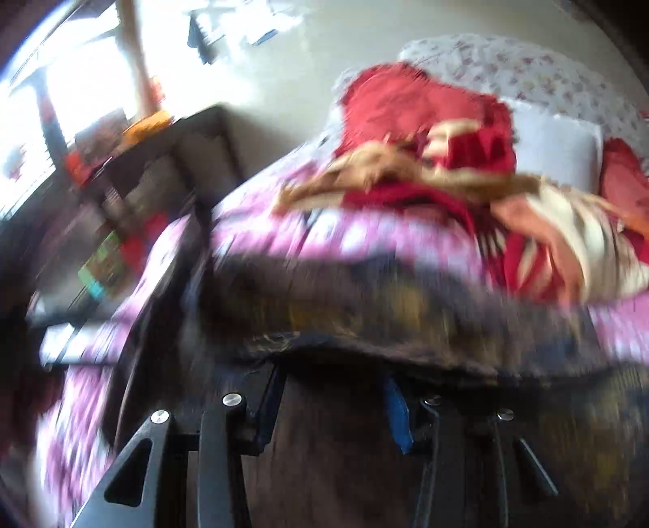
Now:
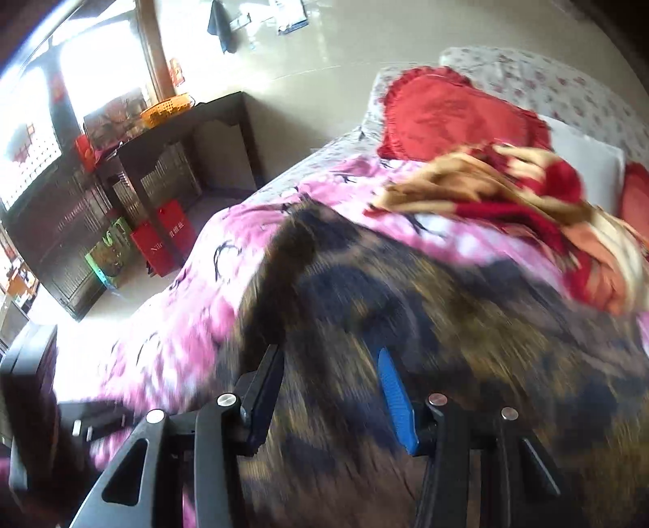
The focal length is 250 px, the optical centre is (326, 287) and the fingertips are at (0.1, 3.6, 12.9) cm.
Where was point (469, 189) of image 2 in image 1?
[360, 178]
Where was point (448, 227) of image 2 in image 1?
[339, 218]
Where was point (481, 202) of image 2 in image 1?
[371, 189]
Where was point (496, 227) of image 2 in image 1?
[393, 212]
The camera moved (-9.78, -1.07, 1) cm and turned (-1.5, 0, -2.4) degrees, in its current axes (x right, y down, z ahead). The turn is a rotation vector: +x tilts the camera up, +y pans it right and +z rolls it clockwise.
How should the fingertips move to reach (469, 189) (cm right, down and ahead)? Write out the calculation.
In image 1: (360, 178)
Lens distortion: too large to triangulate
Depth ≈ 19.4 cm
Right of the camera ≈ 13.4 cm
Down from the camera ≈ -9.2 cm
Offset = (right, down, depth) - fingertips = (13.4, -9.2, 19.4) - (0.1, 3.6, 12.9) = (13.3, -12.8, 6.5) cm
Between the fingers? no
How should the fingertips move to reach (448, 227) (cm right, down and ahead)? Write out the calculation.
In image 1: (339, 218)
Lens distortion: too large to triangulate
Depth ≈ 20.5 cm
Right of the camera ≈ 11.1 cm
Down from the camera ≈ -5.4 cm
Offset = (right, down, depth) - fingertips = (11.1, -5.4, 20.5) - (0.1, 3.6, 12.9) = (11.0, -9.0, 7.6) cm
Between the fingers? no
